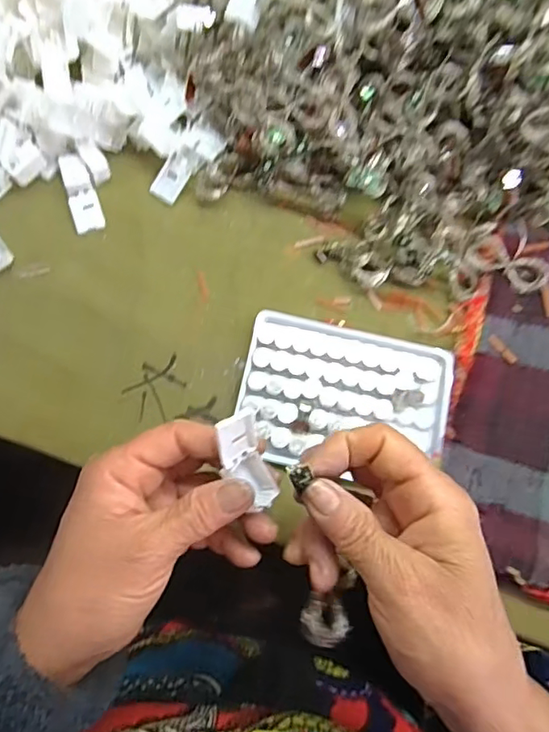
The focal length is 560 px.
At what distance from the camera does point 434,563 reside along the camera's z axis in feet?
0.75

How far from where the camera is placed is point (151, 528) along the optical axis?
0.25 meters

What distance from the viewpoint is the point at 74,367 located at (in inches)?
13.83

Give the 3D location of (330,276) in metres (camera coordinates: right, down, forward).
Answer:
(0.037, -0.061, 0.380)

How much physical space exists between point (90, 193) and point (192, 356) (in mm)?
136

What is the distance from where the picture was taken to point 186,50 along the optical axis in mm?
371

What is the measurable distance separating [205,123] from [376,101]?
117 millimetres

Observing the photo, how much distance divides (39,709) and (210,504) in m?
0.11

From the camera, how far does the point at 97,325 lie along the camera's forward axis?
360 mm

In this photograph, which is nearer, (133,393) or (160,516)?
(160,516)

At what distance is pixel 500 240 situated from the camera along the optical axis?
0.38m

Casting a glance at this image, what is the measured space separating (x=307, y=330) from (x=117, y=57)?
0.742 ft

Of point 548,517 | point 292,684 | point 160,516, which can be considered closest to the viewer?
point 160,516

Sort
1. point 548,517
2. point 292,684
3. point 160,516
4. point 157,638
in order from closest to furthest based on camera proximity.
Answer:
1. point 160,516
2. point 548,517
3. point 292,684
4. point 157,638

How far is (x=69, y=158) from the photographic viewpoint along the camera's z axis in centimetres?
37.4

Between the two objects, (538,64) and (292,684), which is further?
(292,684)

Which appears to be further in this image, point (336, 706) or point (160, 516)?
point (336, 706)

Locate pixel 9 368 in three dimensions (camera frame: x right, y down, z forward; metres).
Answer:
(-0.170, 0.001, 0.348)

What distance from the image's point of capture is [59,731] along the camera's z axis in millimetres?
236

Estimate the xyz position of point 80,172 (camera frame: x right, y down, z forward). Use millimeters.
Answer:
(-134, -133, 374)

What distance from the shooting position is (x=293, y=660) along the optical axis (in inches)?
15.86

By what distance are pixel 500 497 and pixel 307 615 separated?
0.15 metres

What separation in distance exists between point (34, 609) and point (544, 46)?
0.41 m
